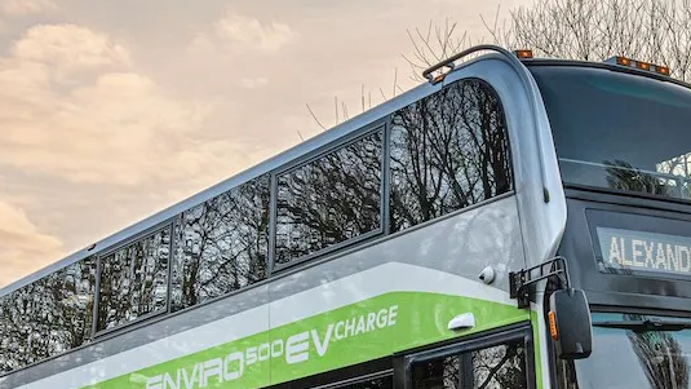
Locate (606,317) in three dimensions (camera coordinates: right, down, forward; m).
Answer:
(1.66, 0.78, 8.72)

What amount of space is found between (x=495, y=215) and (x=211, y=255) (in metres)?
4.46

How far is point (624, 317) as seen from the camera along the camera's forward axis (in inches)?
345

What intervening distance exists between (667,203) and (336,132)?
3.35 metres

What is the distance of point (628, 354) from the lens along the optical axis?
8.72 metres

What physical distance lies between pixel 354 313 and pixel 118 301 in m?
4.57

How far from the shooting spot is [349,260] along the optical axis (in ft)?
36.3

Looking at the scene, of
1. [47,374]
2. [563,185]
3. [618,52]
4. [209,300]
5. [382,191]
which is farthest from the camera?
[618,52]

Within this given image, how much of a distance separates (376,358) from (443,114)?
1918 millimetres

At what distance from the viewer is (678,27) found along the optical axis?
80.8 ft

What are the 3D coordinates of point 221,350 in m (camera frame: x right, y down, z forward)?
(-1.12, 1.41, 12.63)

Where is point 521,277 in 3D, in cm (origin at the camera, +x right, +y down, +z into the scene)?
(114, 53, 895)

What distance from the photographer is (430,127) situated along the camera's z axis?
34.2ft

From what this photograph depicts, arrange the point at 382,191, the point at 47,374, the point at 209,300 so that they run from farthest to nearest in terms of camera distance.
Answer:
the point at 47,374, the point at 209,300, the point at 382,191

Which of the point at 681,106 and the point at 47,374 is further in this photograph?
the point at 47,374

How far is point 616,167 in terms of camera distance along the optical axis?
934 cm

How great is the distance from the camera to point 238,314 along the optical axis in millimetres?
12479

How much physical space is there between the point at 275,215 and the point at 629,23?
14308 mm

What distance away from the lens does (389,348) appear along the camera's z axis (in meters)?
10.4

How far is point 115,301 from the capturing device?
583 inches

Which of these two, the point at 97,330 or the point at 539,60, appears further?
the point at 97,330

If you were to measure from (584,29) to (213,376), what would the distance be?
577 inches
